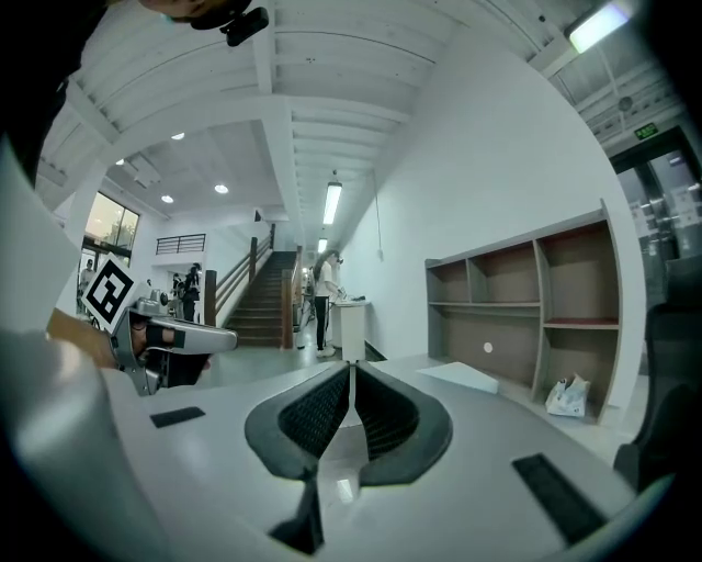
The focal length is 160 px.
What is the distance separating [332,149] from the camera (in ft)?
5.775

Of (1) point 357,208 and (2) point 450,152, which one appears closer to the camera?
(2) point 450,152

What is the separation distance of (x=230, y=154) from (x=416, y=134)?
2.597m

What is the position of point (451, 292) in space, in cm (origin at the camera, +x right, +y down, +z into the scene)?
(60.6, 7.4, 92.0)

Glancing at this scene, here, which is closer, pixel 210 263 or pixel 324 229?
pixel 210 263

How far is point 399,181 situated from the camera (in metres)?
1.478

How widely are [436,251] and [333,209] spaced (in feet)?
6.628

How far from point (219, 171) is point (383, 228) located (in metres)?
2.932

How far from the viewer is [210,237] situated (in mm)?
2565

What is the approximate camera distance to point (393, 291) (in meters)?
1.733

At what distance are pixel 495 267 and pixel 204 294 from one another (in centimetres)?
357.7

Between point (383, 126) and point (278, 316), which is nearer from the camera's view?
point (383, 126)

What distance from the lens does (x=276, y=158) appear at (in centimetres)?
160.1

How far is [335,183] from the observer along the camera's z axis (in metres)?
2.003

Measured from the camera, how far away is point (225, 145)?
5.420ft

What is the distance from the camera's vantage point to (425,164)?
1073mm

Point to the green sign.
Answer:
(646, 131)

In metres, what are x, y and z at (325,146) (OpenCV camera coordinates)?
(-0.321, -1.639, 1.700)
